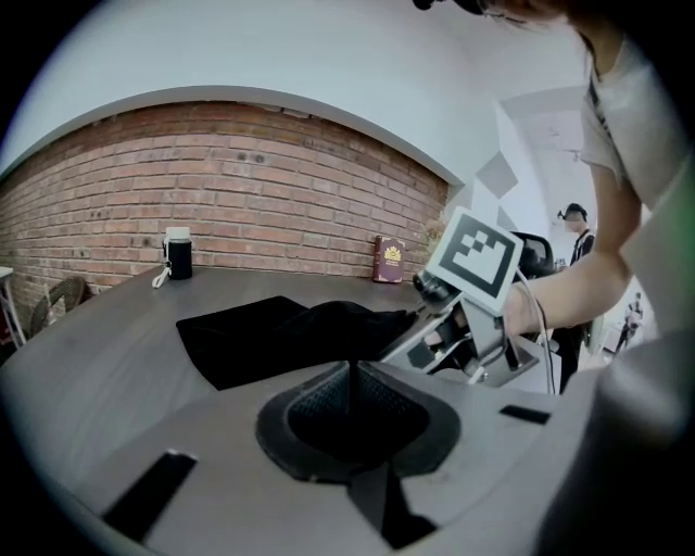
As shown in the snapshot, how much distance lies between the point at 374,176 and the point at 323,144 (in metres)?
0.280

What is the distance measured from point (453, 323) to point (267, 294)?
0.427 metres

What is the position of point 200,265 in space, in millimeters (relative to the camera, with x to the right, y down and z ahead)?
(-600, -52, 524)

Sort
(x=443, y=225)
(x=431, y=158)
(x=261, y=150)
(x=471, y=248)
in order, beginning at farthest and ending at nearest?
(x=431, y=158) > (x=261, y=150) > (x=443, y=225) > (x=471, y=248)

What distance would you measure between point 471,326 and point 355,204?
2.394 feet

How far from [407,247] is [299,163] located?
27.64 inches

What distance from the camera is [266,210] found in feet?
1.910

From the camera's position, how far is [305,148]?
56.7 centimetres

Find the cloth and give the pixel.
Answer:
(283, 332)

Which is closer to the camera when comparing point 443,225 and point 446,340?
point 446,340

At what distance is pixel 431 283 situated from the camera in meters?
0.146

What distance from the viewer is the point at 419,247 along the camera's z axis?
0.949m

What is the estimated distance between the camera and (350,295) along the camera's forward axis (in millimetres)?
529

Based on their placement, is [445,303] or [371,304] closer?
[445,303]

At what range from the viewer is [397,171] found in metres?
0.757

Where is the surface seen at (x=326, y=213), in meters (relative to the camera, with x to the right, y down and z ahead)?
(-0.099, -0.284, 0.681)

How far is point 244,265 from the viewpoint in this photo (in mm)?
601

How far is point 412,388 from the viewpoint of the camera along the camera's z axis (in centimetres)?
6.7
